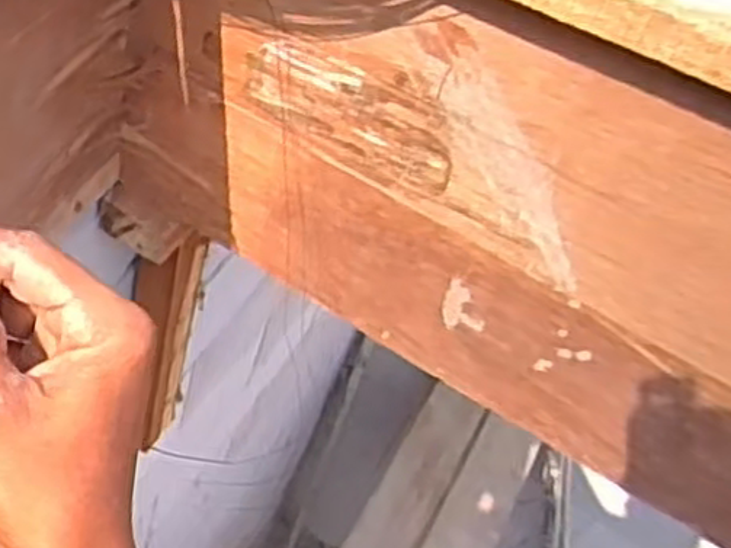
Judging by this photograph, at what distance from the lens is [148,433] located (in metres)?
0.97

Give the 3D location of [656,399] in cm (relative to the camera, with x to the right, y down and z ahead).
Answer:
(13.8, 6.2, 53.9)

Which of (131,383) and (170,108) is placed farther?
(170,108)

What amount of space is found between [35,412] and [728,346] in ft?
1.10

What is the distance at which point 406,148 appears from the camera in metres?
0.51

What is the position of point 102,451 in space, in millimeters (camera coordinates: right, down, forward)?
(-86, 59, 300)

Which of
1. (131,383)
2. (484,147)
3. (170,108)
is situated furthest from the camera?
(170,108)

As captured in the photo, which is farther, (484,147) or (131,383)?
(484,147)

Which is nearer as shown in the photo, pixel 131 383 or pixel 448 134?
pixel 131 383

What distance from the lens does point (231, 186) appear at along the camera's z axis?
1.937ft

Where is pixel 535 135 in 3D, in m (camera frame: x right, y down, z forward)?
(0.074, -0.065, 0.470)

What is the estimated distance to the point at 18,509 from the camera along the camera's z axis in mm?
291

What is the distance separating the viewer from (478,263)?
0.54 metres

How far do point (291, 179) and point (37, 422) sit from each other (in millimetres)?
291

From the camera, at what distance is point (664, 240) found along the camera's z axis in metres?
0.47

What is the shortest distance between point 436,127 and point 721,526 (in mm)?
263

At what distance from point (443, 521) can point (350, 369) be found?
624mm

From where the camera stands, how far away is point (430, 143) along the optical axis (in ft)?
1.63

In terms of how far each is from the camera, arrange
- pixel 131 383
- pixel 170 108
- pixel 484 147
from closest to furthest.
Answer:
pixel 131 383
pixel 484 147
pixel 170 108

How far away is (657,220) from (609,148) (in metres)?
0.04

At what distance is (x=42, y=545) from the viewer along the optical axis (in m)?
0.29

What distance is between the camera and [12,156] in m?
0.49

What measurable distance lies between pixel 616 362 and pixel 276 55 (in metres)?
0.24
